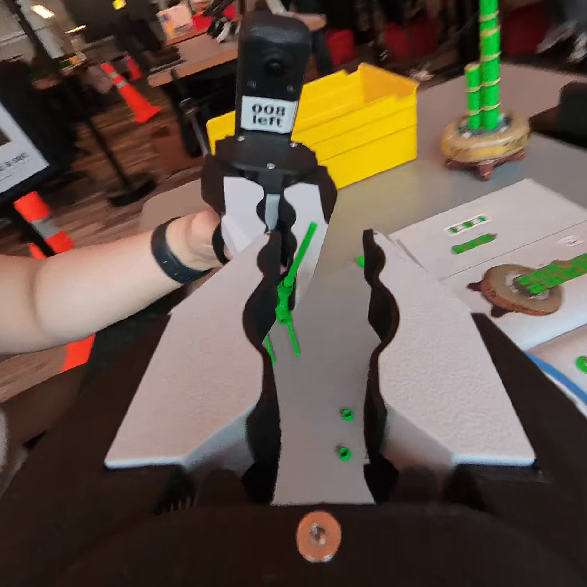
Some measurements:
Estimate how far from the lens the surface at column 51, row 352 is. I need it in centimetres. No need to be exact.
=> Approximately 185 cm.
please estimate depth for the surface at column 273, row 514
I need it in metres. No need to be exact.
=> The camera is 0.05 m from the surface at column 273, row 514.
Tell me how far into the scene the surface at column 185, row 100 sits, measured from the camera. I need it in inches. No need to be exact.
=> Roughly 60 in from the viewpoint.
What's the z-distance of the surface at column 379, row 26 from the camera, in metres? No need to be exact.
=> Maybe 3.81 m.
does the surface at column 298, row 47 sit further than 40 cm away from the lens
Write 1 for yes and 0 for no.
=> 0
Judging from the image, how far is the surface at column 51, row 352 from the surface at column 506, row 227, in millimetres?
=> Around 1989 mm.
